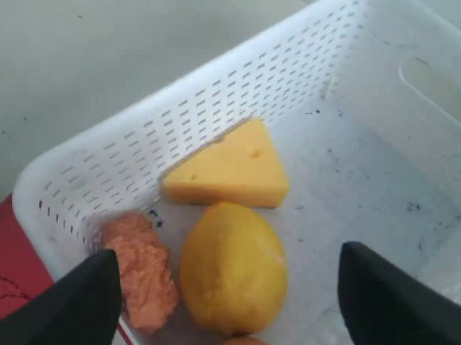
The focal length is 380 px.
Which side of the fingers is the lemon on, and how far over? Answer in millimeters. Use a full sentence.
The horizontal offset in the image from the tool tip to the lemon is 4 mm right.
how much further forward from the gripper tips to the lemon
Answer in millimeters. Use a full sentence.
Measured along the approach axis, the fingertips are short of the lemon by 41 mm.
